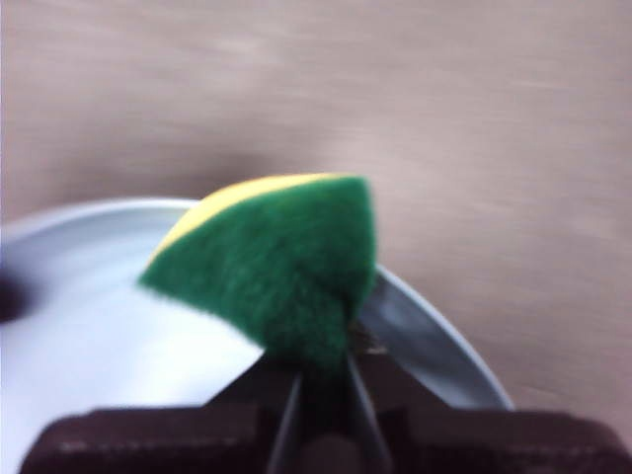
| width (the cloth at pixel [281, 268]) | 48mm |
